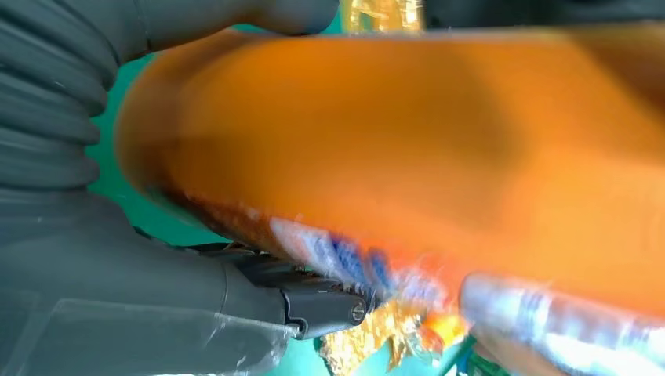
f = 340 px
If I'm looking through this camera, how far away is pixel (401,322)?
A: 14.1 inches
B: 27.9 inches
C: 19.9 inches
C: 19.9 inches

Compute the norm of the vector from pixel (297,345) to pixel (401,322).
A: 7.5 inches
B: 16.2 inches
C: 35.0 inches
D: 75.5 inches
A: 7.5 inches

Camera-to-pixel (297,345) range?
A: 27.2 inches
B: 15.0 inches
B: 15.0 inches

